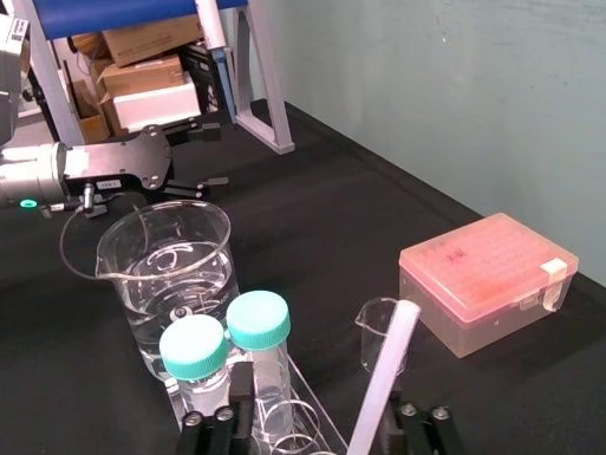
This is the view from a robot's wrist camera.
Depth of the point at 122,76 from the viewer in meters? 1.708
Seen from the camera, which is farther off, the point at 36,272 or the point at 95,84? point at 95,84
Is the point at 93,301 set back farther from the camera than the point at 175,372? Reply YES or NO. YES.
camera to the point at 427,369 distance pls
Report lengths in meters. 0.361
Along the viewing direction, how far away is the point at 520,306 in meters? 0.357
